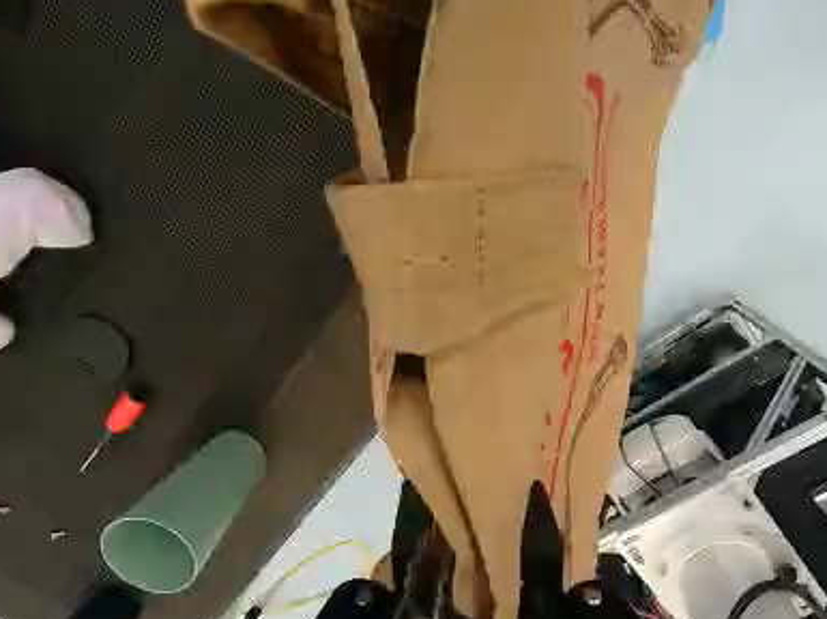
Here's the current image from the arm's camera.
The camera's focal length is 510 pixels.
Can you confirm whether the green cup at (157, 549) is narrower than 150 mm? Return a boolean.
Answer:
True
Express, in the camera's frame, the shift needed to bring the red-handled screwdriver at (127, 409) to the location of the green cup at (157, 549): left/right, up/down, forward/back.
Answer:
Right 80 mm, down 134 mm, back 73 mm.
